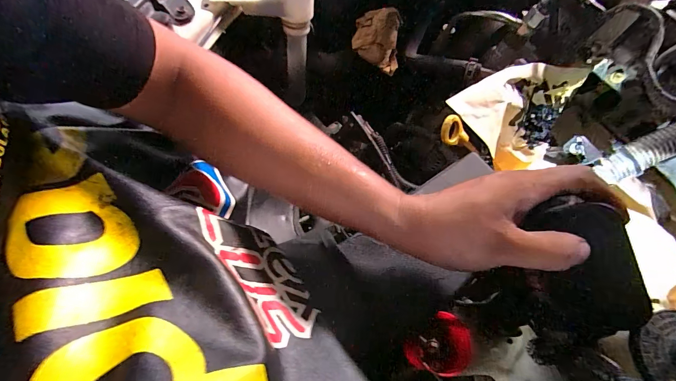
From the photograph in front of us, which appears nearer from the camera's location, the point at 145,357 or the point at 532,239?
the point at 145,357

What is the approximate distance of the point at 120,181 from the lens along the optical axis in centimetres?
25.0

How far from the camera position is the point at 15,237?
0.22 meters

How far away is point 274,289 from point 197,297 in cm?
6.8

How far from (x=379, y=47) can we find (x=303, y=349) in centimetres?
45.9

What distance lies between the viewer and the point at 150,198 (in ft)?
0.82

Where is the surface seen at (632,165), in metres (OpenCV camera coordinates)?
(0.310, -0.026, 0.360)

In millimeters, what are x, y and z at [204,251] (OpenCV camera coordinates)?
(-100, 46, 244)

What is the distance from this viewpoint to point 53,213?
0.24 meters

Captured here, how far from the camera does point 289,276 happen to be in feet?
0.98

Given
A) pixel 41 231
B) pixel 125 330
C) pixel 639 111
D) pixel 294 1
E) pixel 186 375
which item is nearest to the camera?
pixel 186 375

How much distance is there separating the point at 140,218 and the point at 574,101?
66.4cm

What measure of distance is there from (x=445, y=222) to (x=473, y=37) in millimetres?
400

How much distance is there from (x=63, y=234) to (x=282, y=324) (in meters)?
0.17

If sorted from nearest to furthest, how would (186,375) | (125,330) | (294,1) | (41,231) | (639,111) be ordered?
(186,375)
(125,330)
(41,231)
(294,1)
(639,111)

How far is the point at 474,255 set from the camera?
23.0cm

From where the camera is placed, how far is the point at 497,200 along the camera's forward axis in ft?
0.74

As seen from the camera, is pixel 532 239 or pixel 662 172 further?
pixel 662 172

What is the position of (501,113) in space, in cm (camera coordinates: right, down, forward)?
(19.0, -8.9, 39.5)

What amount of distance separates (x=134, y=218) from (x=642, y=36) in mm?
639

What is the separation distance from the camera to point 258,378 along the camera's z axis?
202mm

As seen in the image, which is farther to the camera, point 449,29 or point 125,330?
point 449,29

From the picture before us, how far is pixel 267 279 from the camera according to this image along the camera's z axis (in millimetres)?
284
